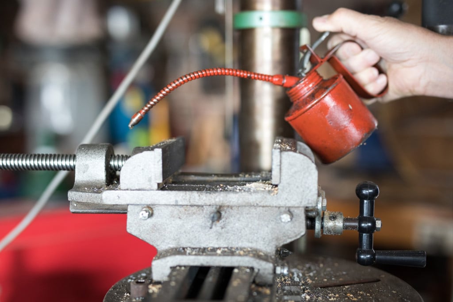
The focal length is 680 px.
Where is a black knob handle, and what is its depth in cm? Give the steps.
Position in the image: (370, 228)
Edges: (355, 187), (395, 264)
Span in pixels = √((395 - 355)² + (264 - 187)²) = 87 px
Physical span ≈ 9.1 cm
Depth = focal length × physical span / span in pixels = 680 × 9.1 / 87 = 71.1 cm
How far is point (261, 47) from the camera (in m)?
0.864
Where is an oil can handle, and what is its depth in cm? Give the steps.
Position in the image: (343, 70)
Edges: (303, 45), (383, 95)
Span in pixels = √((383 - 303)² + (95 - 45)²) = 94 px
Physical span ≈ 11.8 cm
Depth = focal length × physical span / span in pixels = 680 × 11.8 / 94 = 85.4 cm
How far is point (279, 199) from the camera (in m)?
0.674
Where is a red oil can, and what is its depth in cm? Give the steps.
Position in the image: (330, 110)
Edges: (306, 45), (343, 155)
Span in pixels = √((343 - 306)² + (155 - 45)²) = 116 px
Physical span ≈ 13.2 cm
Depth = focal length × physical span / span in pixels = 680 × 13.2 / 116 = 77.4 cm
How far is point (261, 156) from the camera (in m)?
0.873
